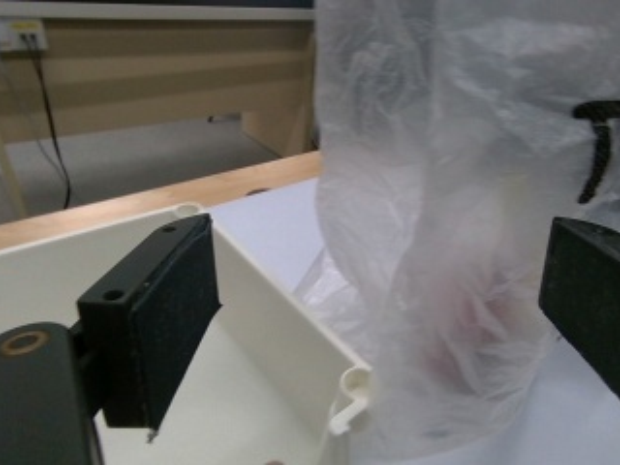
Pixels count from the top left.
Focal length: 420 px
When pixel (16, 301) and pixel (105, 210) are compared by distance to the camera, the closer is pixel (16, 301).
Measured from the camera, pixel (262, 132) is 2.31 meters away.
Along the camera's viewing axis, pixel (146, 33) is 1.41 meters out.
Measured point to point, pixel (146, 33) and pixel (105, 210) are 1.17 meters apart.
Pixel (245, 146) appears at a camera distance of 2.24 meters.
